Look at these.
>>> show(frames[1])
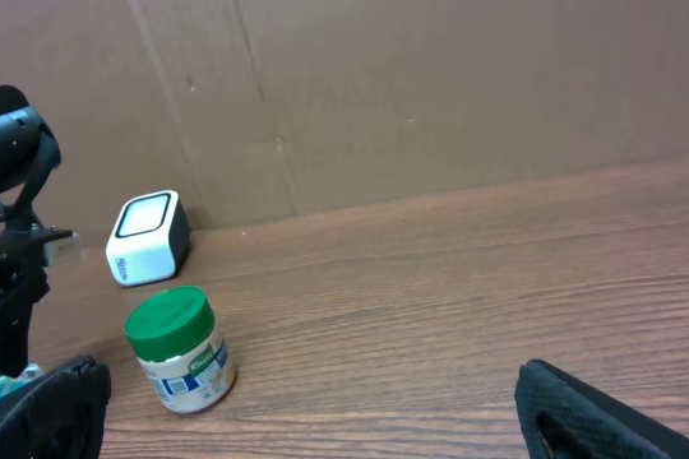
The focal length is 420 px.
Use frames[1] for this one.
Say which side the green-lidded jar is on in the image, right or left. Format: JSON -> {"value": "left"}
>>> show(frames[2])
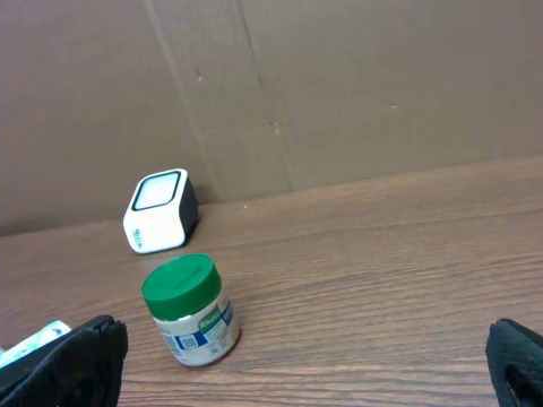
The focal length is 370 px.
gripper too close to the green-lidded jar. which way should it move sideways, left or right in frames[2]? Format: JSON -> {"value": "right"}
